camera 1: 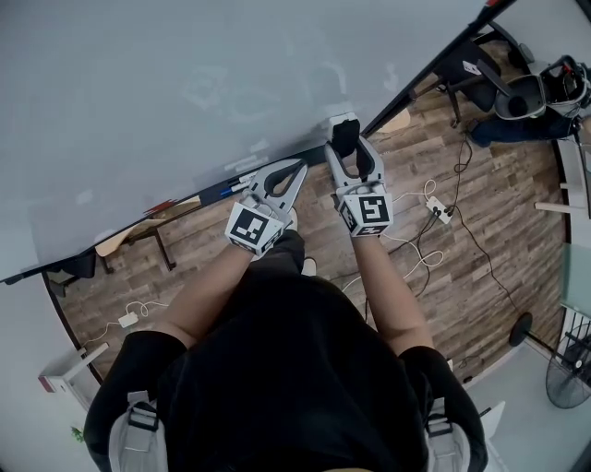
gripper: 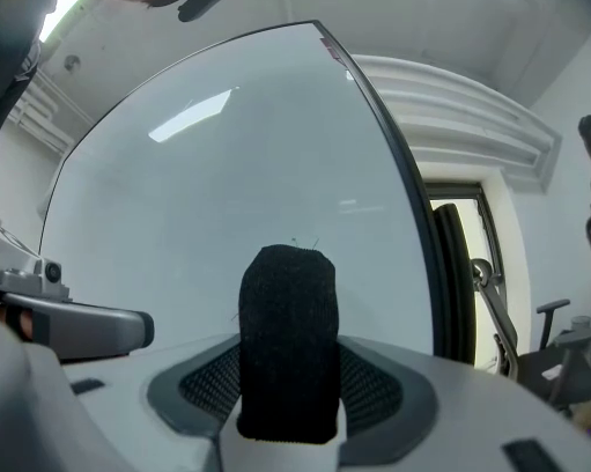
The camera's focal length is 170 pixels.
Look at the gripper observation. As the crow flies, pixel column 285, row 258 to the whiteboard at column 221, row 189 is 130 millimeters.
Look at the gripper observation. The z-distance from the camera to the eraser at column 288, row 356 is 71 millimeters.
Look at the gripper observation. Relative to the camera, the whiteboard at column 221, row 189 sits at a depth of 180 millimeters.
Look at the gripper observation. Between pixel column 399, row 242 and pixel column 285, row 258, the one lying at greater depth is pixel column 399, row 242.
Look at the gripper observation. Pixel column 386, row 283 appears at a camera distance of 135 millimeters.
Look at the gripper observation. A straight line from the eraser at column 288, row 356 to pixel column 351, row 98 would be 276 millimeters long.
